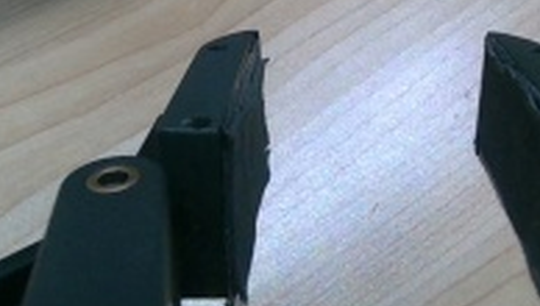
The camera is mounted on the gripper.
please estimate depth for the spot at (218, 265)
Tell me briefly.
Roughly 88 mm from the viewpoint.

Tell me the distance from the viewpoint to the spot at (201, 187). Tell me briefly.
Maybe 83 mm.

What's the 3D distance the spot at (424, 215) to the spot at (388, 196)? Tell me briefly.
Best guess: 11 mm.

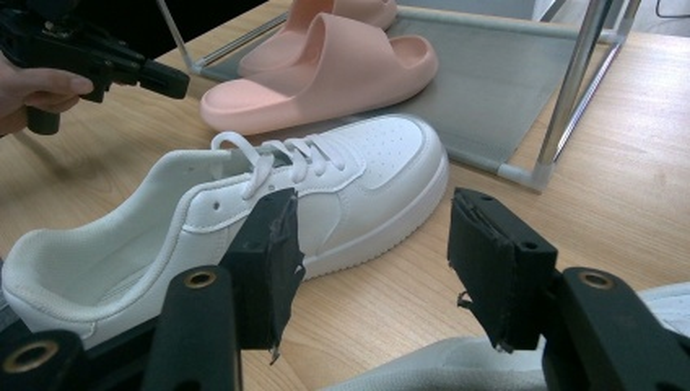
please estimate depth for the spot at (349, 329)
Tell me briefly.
Roughly 221 mm from the viewpoint.

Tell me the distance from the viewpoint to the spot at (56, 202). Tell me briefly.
Maybe 355 mm.

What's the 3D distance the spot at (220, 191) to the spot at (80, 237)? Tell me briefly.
Best guess: 100 mm.

